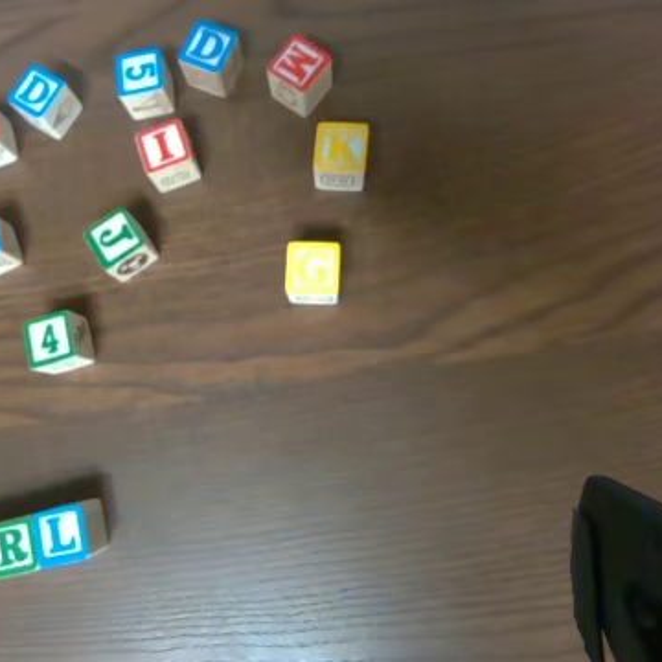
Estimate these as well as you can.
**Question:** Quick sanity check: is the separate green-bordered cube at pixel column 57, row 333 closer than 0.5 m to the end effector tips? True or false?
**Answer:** true

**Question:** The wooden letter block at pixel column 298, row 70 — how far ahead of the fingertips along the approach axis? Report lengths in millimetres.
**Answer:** 321 mm forward.

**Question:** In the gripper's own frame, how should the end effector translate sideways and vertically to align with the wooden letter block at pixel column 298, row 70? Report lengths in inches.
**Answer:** The sideways and vertical offset from the gripper's axis to the wooden letter block at pixel column 298, row 70 is 1.0 in right and 2.5 in up.

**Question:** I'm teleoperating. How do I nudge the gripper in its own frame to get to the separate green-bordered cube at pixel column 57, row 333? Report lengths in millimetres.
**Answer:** It's 117 mm left, 78 mm down and 247 mm forward.

